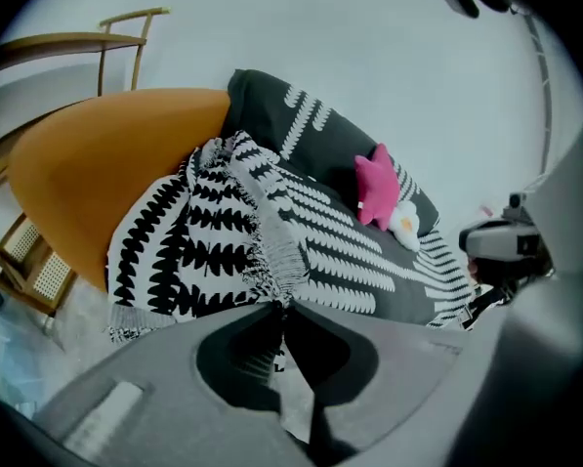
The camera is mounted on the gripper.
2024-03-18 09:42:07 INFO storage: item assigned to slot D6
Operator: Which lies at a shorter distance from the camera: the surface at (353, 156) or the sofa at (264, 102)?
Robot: the sofa at (264, 102)
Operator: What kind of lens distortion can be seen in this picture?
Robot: The picture has a strong fisheye look, with curved shapes and dark rounded corners.
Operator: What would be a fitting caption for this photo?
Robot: A gripper's view of a sofa draped in black-and-white patterned fabric, with small plush toys on it.
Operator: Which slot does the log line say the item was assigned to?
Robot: The item was assigned to slot D6.
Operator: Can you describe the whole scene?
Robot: A wide-angle view from a gripper shows a sofa with an orange-brown end, covered by dark and white patterned fabric with fringed edges. A pink star-shaped plush and a small white plush with a yellow-orange spot rest on it. Wooden furniture stands at the left, and a pale wall fills the background.
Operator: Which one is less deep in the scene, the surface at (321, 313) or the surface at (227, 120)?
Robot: the surface at (321, 313)
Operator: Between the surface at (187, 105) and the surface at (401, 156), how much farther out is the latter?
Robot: 42.2 centimetres
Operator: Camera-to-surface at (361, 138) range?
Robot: 51.1 centimetres
